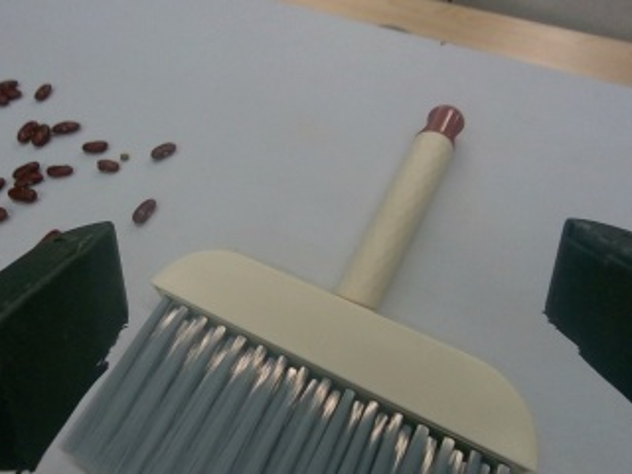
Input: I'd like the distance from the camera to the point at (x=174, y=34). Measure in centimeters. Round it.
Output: Depth: 33 centimeters.
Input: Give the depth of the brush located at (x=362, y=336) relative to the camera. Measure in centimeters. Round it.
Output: Its depth is about 17 centimeters.
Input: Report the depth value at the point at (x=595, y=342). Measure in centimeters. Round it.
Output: That's 8 centimeters.
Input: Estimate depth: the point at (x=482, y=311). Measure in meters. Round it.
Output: 0.20 meters.
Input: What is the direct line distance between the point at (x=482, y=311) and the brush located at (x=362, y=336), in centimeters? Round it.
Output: I get 6 centimeters.
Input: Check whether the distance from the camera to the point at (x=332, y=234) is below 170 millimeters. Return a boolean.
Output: False
